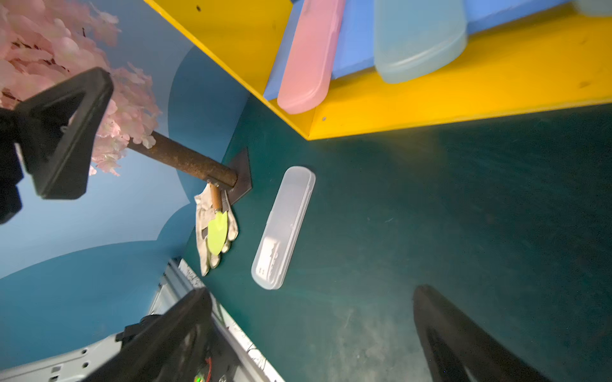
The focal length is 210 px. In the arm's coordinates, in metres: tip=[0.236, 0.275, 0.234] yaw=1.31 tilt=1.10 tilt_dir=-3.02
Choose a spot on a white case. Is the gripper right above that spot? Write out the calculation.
White case: at (281, 229)
Going straight down, the gripper lands at: (420, 308)
Offset right in the picture ≈ -0.214 m
Offset up in the picture ≈ 0.122 m
Picture right, in the arm's axes = (cos(yaw), sin(yaw)) = (cos(1.31), sin(1.31)) = (0.258, 0.966)
Picture up, in the arm's axes = (-sin(yaw), cos(yaw)) = (-0.966, 0.258)
Move = offset right * picture right + offset up * picture up = -0.214 * (0.258, 0.966) + 0.122 * (-0.966, 0.258) = (-0.173, -0.175) m
Target = tip + move = (0.236, 0.275) + (-0.173, -0.175) = (0.063, 0.100) m
Distance to move = sqrt((-0.173)^2 + (-0.175)^2) = 0.246 m
Lined up (within 0.02 m)? 0.246 >= 0.02, so no
